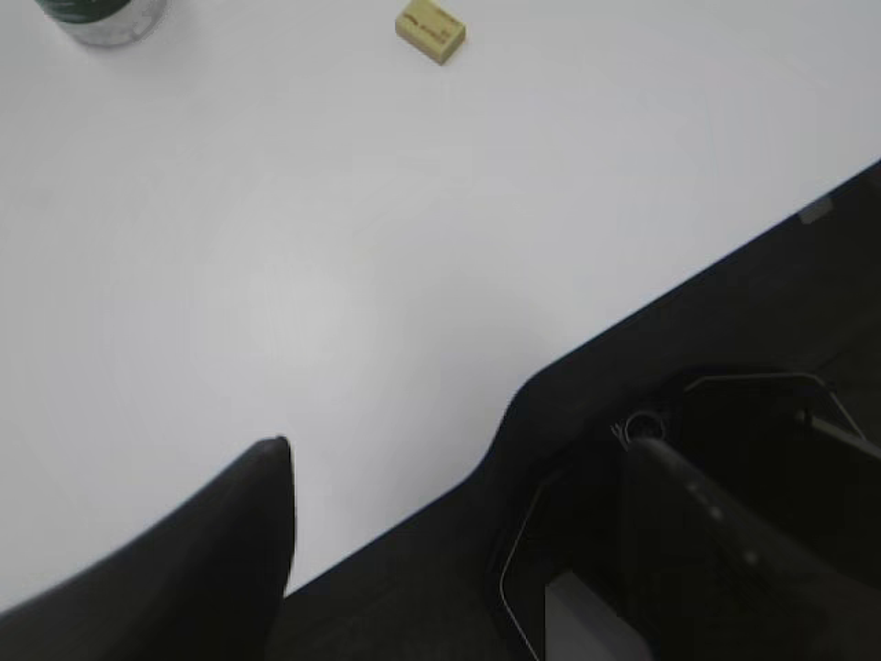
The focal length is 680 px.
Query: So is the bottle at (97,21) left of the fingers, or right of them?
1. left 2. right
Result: 1
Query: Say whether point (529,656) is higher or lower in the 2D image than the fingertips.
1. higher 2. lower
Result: 2
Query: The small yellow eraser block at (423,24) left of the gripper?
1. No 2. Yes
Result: 2
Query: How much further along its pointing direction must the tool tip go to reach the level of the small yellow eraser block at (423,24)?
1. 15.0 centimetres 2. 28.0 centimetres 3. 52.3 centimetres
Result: 2
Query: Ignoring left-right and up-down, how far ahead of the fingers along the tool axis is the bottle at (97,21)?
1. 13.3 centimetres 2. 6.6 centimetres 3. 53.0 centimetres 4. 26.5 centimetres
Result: 4
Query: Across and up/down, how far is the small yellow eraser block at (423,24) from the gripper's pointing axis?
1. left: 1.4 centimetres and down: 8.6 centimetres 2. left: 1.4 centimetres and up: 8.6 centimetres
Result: 2
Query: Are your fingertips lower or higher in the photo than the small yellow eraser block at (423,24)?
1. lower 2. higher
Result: 1
